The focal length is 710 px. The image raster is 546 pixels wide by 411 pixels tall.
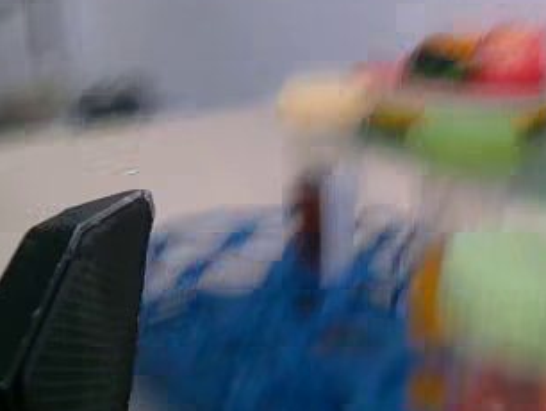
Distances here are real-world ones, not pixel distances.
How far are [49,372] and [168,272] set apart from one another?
0.703 feet

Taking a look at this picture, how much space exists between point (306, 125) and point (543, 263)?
153mm

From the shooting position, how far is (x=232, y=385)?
0.212 meters

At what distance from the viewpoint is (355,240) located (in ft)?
0.957

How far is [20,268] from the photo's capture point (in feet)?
0.242

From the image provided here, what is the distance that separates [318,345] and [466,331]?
10.7 cm

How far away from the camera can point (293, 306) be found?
0.253m

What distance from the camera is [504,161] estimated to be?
0.206m

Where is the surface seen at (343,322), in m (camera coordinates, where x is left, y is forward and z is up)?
(-0.025, 0.243, -0.040)

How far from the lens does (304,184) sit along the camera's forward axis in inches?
10.93

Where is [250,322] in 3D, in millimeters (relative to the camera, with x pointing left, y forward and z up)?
(7, 244, -40)

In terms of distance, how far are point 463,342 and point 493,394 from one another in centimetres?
1.1

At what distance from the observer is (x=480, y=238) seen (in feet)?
0.423

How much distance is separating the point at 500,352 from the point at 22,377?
0.288 feet

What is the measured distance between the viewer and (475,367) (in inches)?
5.13

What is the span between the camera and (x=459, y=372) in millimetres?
136

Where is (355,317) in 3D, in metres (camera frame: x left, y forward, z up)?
(-0.029, 0.245, -0.039)

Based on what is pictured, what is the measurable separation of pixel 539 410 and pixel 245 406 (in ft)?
0.321
